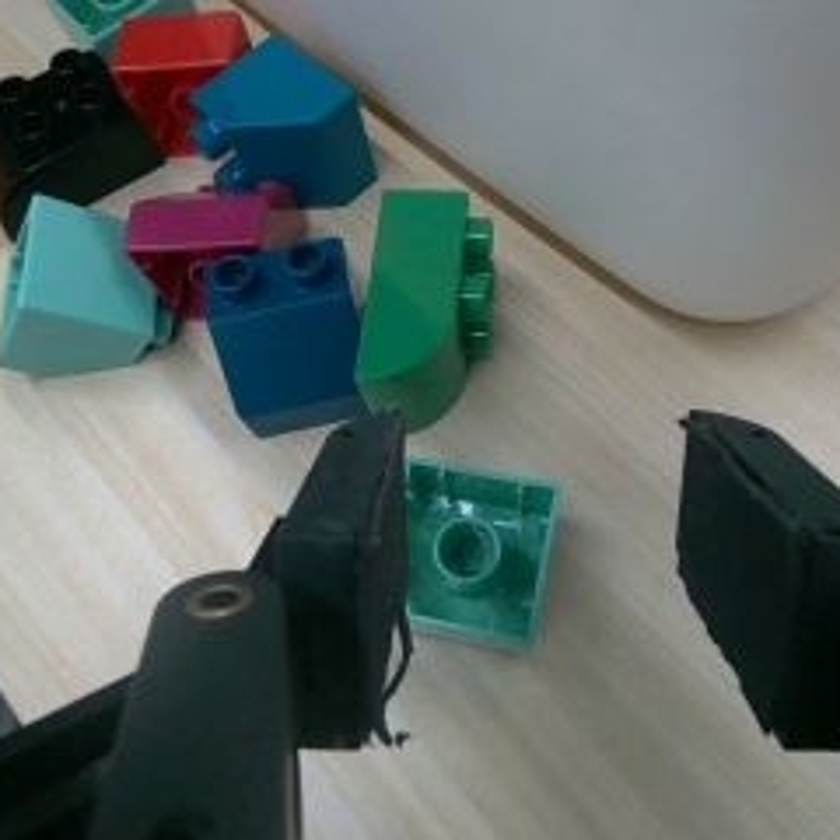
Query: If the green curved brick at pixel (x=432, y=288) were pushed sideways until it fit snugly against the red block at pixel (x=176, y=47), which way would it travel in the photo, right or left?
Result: Left.
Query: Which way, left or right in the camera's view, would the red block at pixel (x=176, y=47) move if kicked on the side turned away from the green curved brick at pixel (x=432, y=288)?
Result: Right.
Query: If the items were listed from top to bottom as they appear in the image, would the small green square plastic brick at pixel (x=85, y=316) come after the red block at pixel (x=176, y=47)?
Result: Yes.
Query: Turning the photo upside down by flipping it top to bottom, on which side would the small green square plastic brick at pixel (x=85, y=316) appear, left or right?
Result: Left.
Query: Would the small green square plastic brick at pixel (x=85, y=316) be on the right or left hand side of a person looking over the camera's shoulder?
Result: Left.
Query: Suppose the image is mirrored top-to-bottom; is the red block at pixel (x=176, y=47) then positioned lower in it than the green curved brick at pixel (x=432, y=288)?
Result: Yes.
